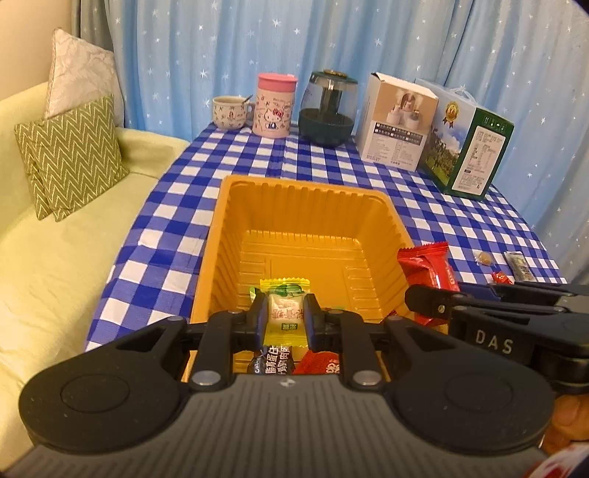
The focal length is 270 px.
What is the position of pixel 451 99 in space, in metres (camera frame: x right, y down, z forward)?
(0.345, -0.281, 0.454)

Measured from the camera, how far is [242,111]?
0.57 metres

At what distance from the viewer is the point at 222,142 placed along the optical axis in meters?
0.54

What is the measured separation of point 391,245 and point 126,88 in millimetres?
1217

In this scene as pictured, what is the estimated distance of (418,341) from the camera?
0.261ft

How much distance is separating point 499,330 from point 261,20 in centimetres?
93.5

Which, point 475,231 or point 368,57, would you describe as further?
point 368,57

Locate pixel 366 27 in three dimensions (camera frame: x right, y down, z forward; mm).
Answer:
(239, -620, 633)

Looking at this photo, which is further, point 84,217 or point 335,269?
point 84,217

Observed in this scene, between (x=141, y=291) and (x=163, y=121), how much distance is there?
1012mm

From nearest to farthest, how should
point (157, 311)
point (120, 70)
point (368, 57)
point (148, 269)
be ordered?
1. point (157, 311)
2. point (148, 269)
3. point (368, 57)
4. point (120, 70)

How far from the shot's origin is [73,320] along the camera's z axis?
20.69 inches

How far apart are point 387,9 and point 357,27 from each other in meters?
0.13

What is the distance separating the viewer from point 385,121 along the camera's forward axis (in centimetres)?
50.7

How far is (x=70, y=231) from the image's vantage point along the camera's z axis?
71.3 centimetres

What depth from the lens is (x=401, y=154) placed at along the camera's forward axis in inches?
21.48

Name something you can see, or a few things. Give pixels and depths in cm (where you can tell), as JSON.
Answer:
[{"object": "dark glass jar", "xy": [328, 110]}, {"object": "green carton", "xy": [471, 147], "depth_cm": 43.6}, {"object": "pale green sofa", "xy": [74, 235], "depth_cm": 70.6}, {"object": "small yellow-and-white candy", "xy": [284, 309], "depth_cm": 14.0}, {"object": "patterned cup", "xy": [230, 112], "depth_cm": 55.8}, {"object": "pink-lidded Hello Kitty tumbler", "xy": [274, 107], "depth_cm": 54.6}]

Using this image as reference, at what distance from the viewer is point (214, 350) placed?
0.235 ft
